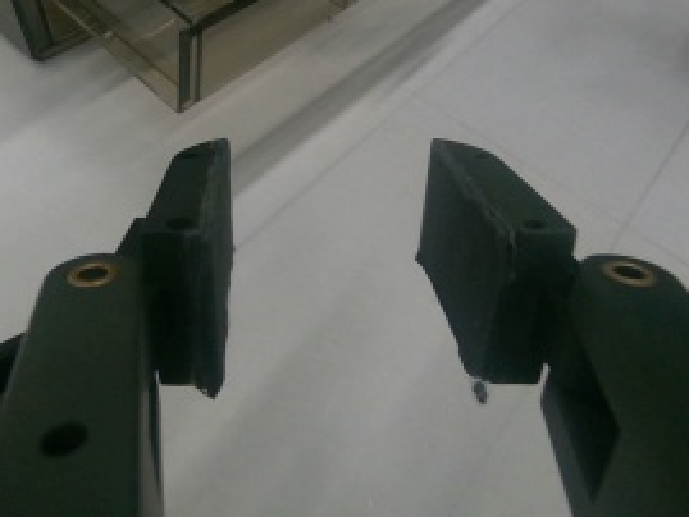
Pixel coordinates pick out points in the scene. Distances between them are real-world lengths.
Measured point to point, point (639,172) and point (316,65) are 13.4 centimeters apart.
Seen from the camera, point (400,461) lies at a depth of 14.9 centimeters.
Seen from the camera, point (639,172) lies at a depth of 22.5 centimeters.
